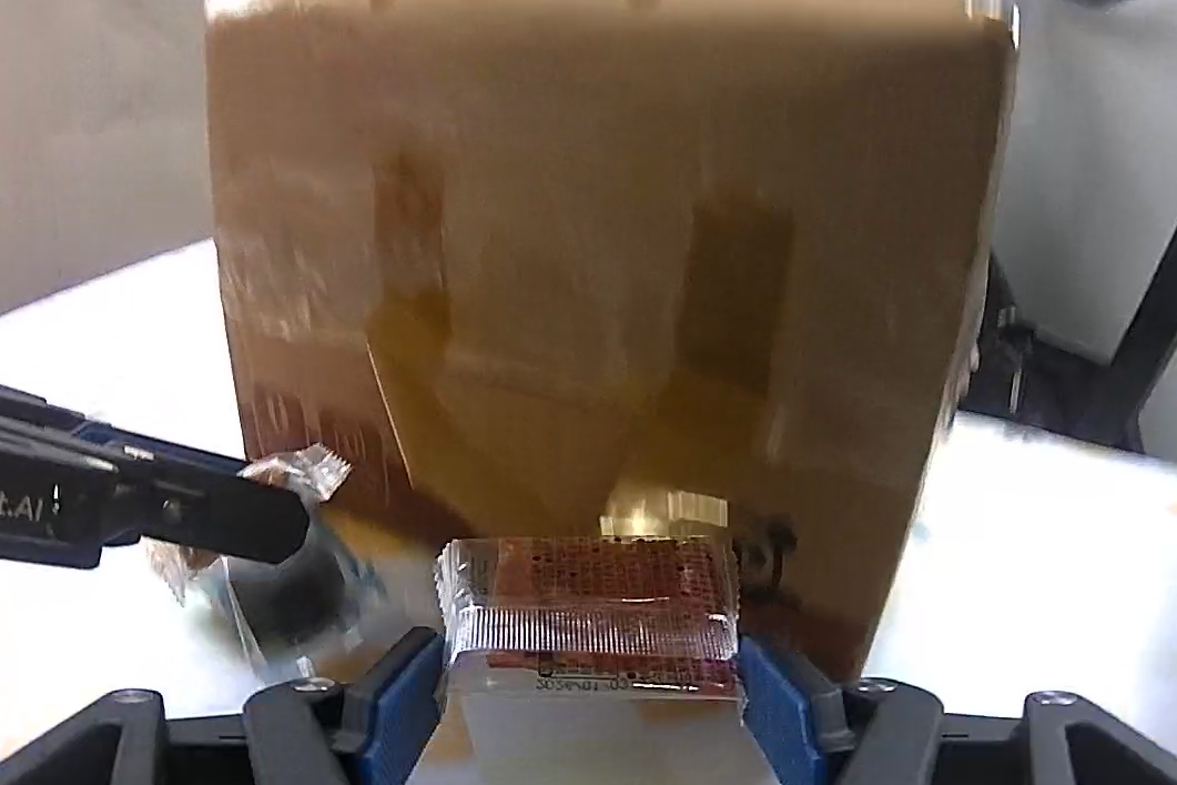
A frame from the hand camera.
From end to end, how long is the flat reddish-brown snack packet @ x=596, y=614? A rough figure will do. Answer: 5 cm, roughly.
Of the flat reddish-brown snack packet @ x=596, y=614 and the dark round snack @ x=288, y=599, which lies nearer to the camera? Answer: the flat reddish-brown snack packet
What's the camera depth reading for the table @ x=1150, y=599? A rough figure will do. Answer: It's about 31 cm away.
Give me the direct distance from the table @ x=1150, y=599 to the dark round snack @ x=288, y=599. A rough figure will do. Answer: Just about 36 cm.
